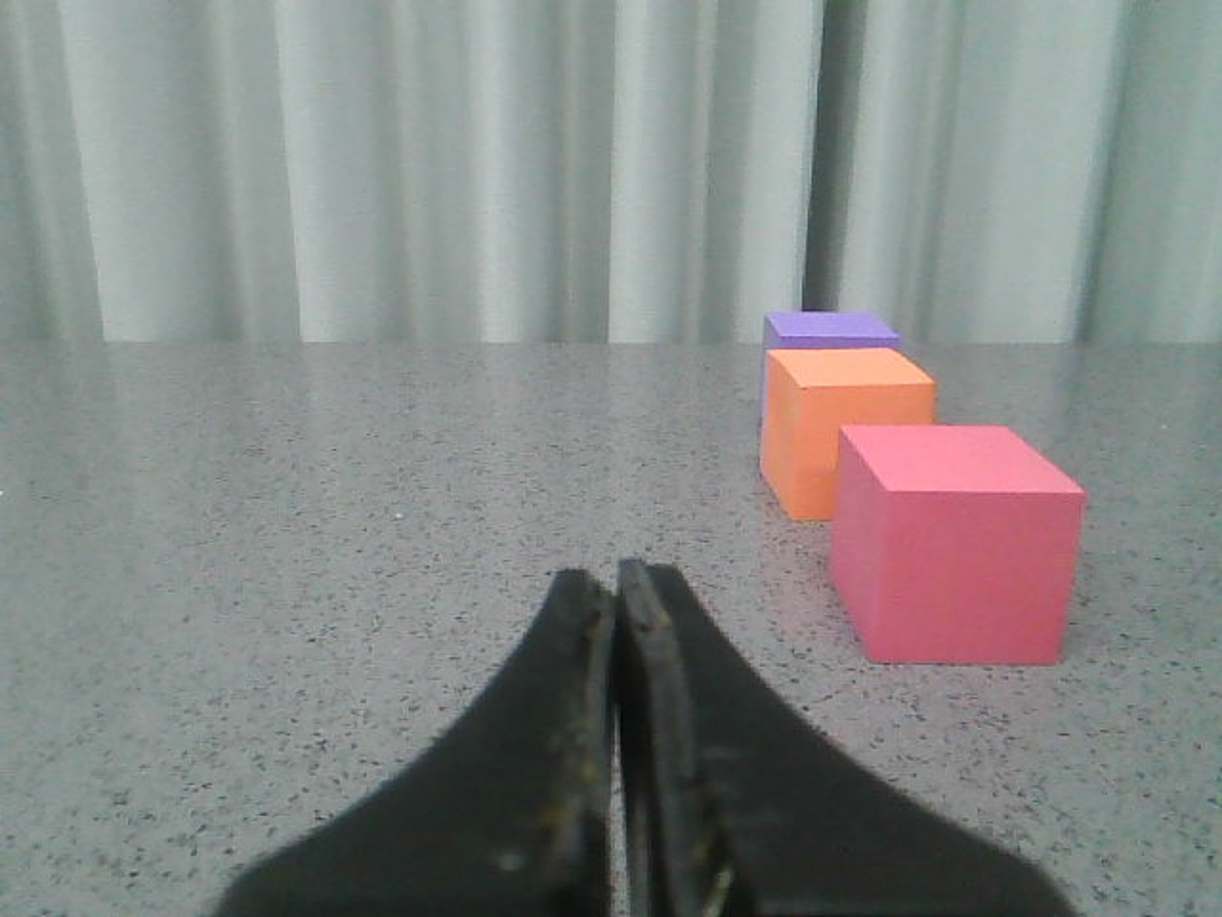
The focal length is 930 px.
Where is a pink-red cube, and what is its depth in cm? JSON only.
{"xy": [957, 526], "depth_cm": 28.5}
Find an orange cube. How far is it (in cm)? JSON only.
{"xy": [821, 390], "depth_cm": 38.6}
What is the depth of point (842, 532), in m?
0.33
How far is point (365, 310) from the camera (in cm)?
70.8
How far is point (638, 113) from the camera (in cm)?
65.7
